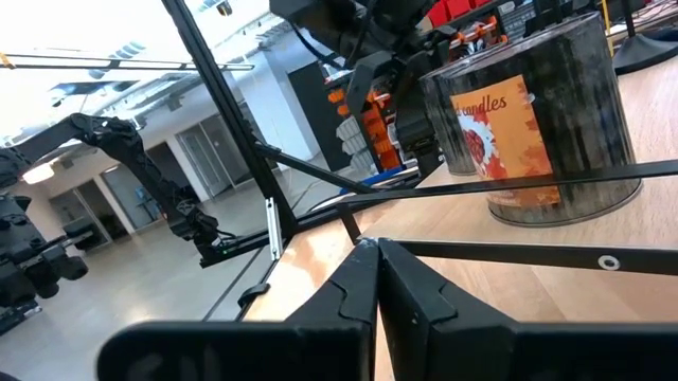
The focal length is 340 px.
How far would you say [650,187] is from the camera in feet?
0.527

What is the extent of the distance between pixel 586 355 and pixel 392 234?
0.213m

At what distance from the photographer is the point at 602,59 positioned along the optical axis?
0.509 feet

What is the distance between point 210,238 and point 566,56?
917mm

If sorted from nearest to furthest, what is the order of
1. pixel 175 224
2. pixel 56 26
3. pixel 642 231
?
1. pixel 642 231
2. pixel 175 224
3. pixel 56 26

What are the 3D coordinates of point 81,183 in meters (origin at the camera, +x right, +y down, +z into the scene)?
(-3.740, -0.137, 4.865)

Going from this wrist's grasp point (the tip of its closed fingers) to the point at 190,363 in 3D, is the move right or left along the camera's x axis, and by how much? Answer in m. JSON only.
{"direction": "left", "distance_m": 0.026}

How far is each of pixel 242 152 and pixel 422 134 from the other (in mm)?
408

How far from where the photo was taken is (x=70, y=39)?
10.558 feet

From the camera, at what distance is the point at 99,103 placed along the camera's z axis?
478.4cm

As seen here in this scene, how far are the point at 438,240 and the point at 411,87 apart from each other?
0.199 metres

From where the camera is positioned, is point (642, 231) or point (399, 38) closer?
point (642, 231)

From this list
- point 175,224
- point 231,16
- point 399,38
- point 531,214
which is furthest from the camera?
point 231,16

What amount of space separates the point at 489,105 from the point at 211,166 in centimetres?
540.6

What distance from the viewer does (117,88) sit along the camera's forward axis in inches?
188.04

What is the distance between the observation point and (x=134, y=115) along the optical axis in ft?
16.162

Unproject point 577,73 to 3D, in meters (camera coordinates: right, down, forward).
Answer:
(0.107, -0.054, 0.152)

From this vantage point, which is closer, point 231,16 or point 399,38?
point 399,38

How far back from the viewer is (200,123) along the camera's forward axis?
502.6 centimetres

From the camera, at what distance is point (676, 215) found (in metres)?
0.138

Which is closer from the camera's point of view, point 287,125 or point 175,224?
point 175,224

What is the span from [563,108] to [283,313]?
466mm

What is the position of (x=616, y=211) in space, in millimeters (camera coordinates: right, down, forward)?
(130, 9, 160)

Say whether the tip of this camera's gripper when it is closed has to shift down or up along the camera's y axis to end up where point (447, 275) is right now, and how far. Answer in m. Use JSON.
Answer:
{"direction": "down", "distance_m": 0.085}

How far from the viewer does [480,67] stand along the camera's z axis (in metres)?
0.168

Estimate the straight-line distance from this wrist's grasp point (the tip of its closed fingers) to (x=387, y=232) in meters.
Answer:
0.146

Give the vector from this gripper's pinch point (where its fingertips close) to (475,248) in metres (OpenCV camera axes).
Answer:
(0.065, 0.013, 0.083)
